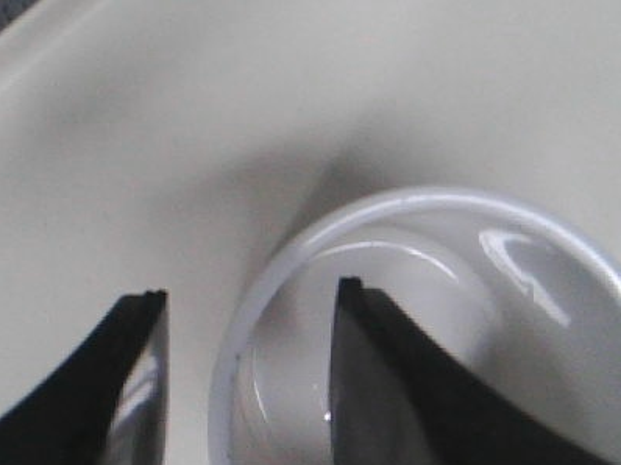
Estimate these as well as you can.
Q1. In the actual world, the bare plate at (216, 60) is how far from the surface at (376, 408), in centimeters?
A1. 16.2 centimetres

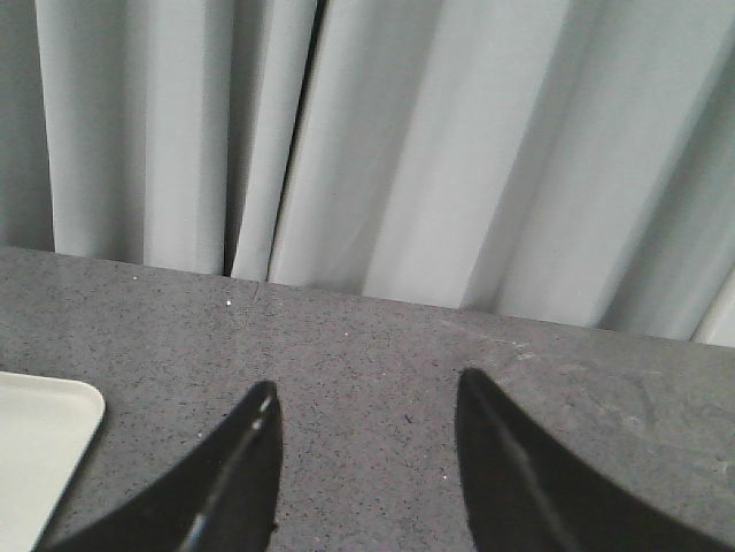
Q2. In the actual world, the plate at (35, 436) is how far from the curtains at (459, 150), in centimeters?
A2. 46.3 centimetres

